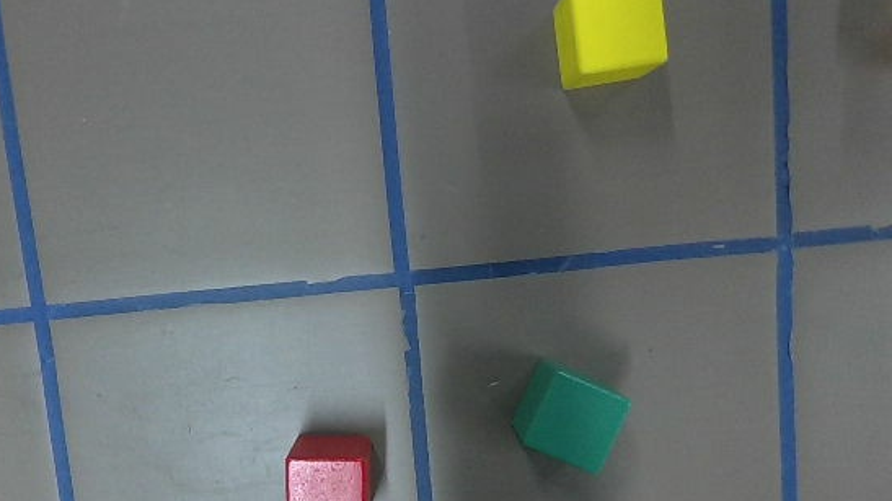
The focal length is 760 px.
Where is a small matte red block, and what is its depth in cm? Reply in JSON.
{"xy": [328, 465], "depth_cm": 45.0}
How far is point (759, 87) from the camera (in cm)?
46.7
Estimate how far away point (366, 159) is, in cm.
47.7
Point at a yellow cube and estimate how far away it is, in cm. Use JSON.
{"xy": [610, 33], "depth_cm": 41.7}
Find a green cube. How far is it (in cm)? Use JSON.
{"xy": [568, 416], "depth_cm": 44.2}
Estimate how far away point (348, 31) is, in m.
0.468
